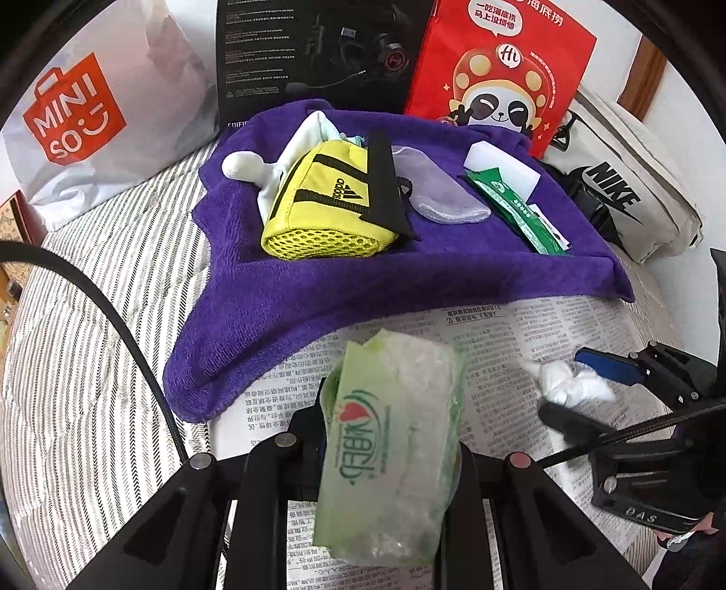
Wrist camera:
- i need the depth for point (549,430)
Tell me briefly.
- Close to 131 mm.
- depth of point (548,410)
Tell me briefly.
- Depth: 127 mm.
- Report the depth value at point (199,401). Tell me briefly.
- The camera is 109 mm from point (199,401).
